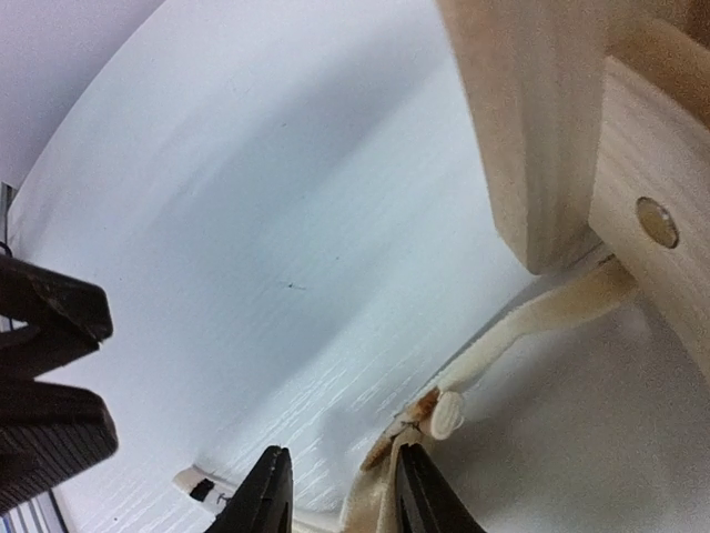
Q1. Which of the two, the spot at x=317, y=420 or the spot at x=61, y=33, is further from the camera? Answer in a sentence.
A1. Of the spot at x=317, y=420 and the spot at x=61, y=33, the more remote from the camera is the spot at x=61, y=33.

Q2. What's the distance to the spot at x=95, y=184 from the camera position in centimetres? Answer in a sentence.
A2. The camera sees the spot at x=95, y=184 at a depth of 21.8 centimetres.

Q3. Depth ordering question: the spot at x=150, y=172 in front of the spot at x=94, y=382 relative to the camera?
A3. Nope

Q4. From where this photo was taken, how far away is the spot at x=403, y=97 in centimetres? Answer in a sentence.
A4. The depth of the spot at x=403, y=97 is 13.9 centimetres.

